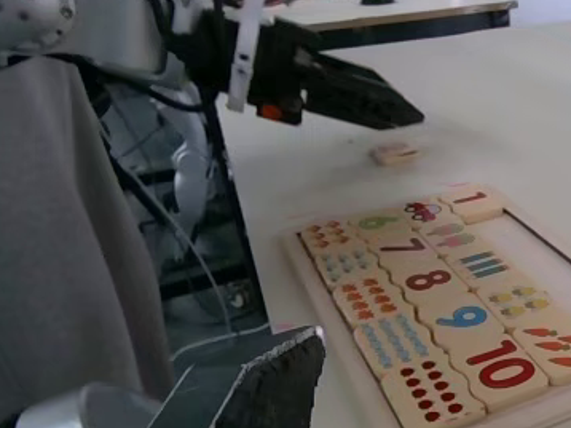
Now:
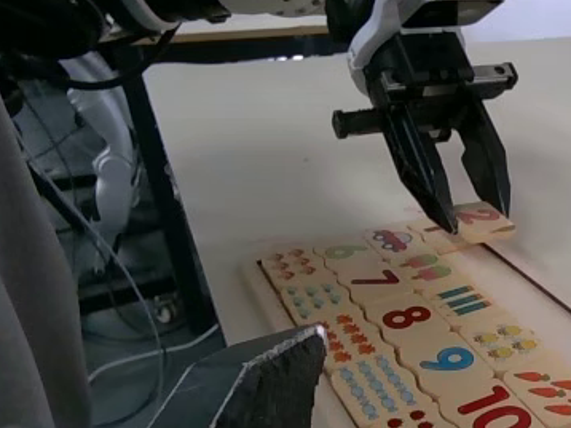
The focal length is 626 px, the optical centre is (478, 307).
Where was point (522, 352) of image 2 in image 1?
[533, 310]
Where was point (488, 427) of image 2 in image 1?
[493, 376]
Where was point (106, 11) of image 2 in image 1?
moved
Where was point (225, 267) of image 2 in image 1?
[268, 239]
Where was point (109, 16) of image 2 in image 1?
moved
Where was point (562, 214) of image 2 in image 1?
out of view
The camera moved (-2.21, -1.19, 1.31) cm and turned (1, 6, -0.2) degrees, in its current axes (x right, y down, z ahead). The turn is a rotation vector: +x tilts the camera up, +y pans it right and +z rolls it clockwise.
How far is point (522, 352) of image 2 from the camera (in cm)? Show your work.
Match in image 1: (533, 310)
Lens distortion: small
With the camera's turn undone = (533, 310) rotated by (-1, -6, 0.2) degrees = (467, 321)
Shift in x = 467 - 522 = -55 px
Pixels from centre = 467 - 478 = -11 px
Depth = (focal length × move right - pixels from centre × move ahead) / shift = (626 × (-2.21) - (-11) × 1.31) / (-55) = (-1383.46 - (-14.41)) / (-55) = -1369.05 / (-55) = 24.9 cm
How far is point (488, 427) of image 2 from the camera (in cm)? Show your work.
Match in image 1: (493, 376)
Lens distortion: small
With the camera's turn undone = (493, 376) rotated by (-1, -6, 0.2) degrees = (427, 387)
Shift in x = 427 - 488 = -61 px
Pixels from centre = 427 - 478 = -51 px
Depth = (focal length × move right - pixels from centre × move ahead) / shift = (626 × (-2.21) - (-51) × 1.31) / (-61) = (-1383.46 - (-66.81)) / (-61) = -1316.65 / (-61) = 21.6 cm
